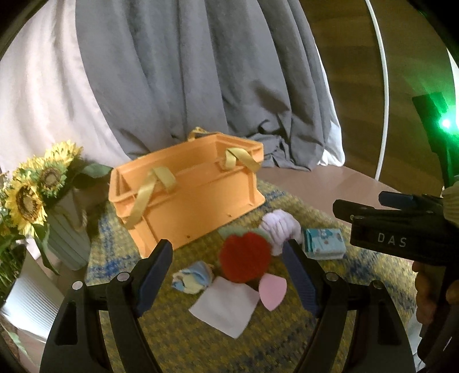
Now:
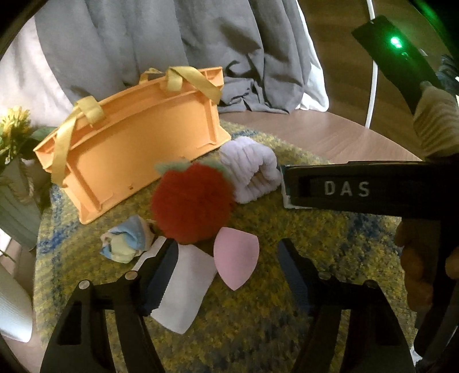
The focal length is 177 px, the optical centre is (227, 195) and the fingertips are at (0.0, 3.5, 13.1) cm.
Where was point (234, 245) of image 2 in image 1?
[272, 284]
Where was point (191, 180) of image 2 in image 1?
[246, 243]
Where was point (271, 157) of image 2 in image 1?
[297, 227]
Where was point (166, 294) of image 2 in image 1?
[226, 314]
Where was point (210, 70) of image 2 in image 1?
[255, 149]
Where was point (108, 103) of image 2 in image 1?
[181, 175]
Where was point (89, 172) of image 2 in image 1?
[156, 222]
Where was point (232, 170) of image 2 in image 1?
[271, 235]
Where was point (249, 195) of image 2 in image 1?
[280, 251]
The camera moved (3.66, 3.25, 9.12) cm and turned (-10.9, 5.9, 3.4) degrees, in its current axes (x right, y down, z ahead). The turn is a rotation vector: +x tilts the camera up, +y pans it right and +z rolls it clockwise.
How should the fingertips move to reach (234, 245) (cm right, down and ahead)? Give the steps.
In image 1: (272, 284)
Lens distortion: too large to triangulate
Depth: about 13.4 cm
Right of the camera = (x - centre x) * depth / focal length = (234 - 227) * 13.4 / 177 = 0.5 cm
Down from the camera = (y - centre y) * depth / focal length = (245 - 195) * 13.4 / 177 = 3.8 cm
Offset = (right, down, depth) - fingertips = (0.5, 3.8, 13.4) - (0.0, 3.5, 13.1) = (0.5, 0.3, 0.3) cm
Between the fingers? yes
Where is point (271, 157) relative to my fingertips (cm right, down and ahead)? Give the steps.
In image 1: (297, 227)
Lens distortion: too large to triangulate
Depth: about 17.6 cm
Right of the camera: about 4.5 cm
Down from the camera: about -3.9 cm
Offset = (right, down, depth) - fingertips = (4.5, -3.9, 17.6) - (0.0, 3.5, 13.1) = (4.5, -7.4, 4.5) cm
Between the fingers? no
